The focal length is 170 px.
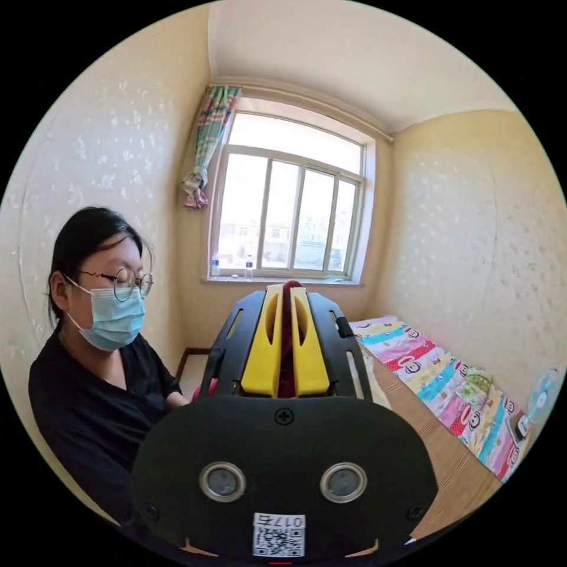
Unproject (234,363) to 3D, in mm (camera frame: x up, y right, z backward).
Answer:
(-32, -22, -66)

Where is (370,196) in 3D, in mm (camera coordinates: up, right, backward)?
(1103, 1019, -1655)

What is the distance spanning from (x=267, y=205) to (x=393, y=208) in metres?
1.507

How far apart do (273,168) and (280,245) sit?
86.3 cm

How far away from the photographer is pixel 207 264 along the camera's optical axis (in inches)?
59.39

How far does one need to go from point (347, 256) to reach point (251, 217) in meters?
1.292

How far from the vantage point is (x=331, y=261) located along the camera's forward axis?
6.731 feet

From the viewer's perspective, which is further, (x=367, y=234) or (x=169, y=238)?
(x=367, y=234)

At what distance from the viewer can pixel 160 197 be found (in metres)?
0.881

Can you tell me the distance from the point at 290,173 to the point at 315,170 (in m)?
0.297

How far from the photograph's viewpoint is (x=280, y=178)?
154.7cm

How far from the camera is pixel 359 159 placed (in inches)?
65.31

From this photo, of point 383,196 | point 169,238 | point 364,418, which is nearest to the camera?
point 364,418

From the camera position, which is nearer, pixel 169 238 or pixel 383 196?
pixel 169 238

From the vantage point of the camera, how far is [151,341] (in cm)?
95.6

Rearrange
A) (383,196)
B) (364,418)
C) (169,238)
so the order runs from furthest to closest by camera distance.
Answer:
1. (383,196)
2. (169,238)
3. (364,418)

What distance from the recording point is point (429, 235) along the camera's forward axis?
4.055 feet

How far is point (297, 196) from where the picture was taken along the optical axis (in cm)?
164.3

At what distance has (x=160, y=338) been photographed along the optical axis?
1.112 metres

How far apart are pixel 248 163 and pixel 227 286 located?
1298 mm

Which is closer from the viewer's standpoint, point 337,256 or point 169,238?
point 169,238

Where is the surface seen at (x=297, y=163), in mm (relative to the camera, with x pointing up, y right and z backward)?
(1378, 130, -1510)

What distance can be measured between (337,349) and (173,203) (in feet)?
5.289
